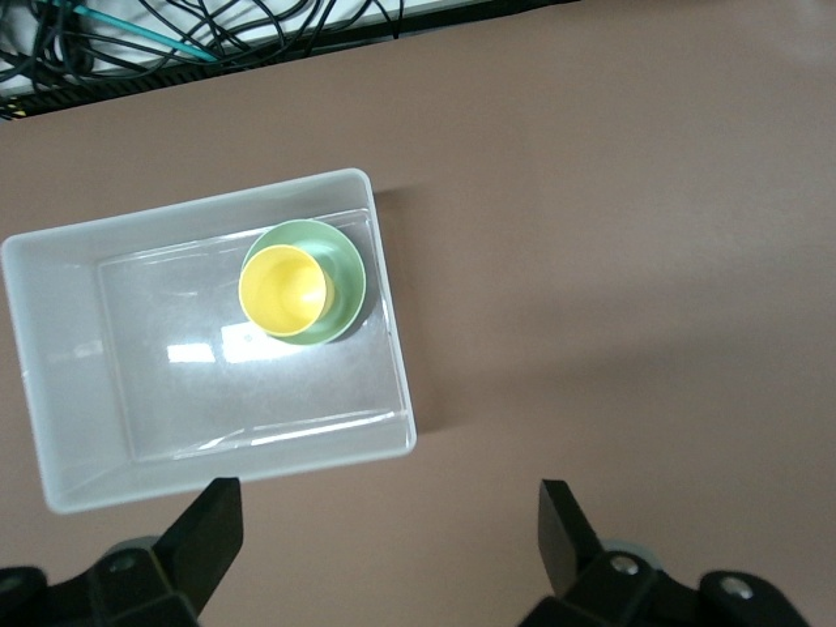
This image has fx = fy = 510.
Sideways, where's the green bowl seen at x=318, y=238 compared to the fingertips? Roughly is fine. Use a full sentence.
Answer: The left/right displacement of the green bowl relative to the tool tip is 0.09 m left.
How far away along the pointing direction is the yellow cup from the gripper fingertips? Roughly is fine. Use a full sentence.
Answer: Moving straight along its axis, the tool tip reaches the level of the yellow cup after 0.29 m.
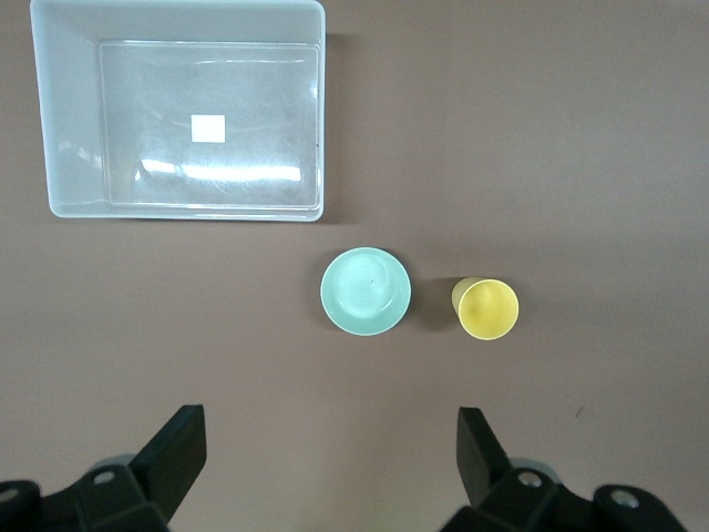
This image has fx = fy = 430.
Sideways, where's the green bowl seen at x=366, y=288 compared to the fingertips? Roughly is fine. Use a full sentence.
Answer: The left/right displacement of the green bowl relative to the tool tip is 0.02 m right.
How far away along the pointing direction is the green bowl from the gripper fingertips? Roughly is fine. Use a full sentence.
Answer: Moving straight along its axis, the tool tip reaches the level of the green bowl after 0.44 m.
